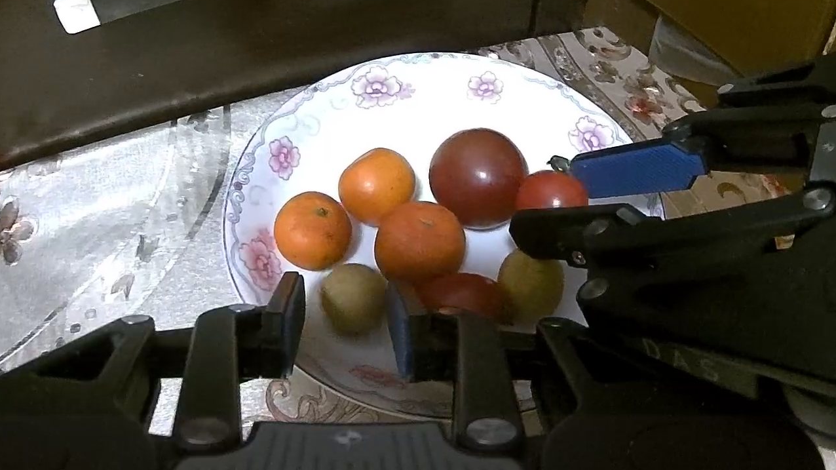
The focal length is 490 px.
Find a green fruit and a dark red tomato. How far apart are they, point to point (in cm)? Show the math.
Green fruit: pixel (355, 290), depth: about 16.5 cm
Dark red tomato: pixel (479, 168), depth: about 18.0 cm
Offset in the image plane: about 6.3 cm
Depth offset = 18.0 - 16.5 = 1.5 cm
Straight-line distance = sqrt(offset in the image plane^2 + depth offset^2) = sqrt(6.3^2 + 1.5^2) = 6.5 cm
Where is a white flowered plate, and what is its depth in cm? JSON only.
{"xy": [406, 103], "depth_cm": 24.6}
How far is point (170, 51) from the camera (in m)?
0.238
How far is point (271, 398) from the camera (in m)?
0.168
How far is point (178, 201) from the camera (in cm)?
23.2
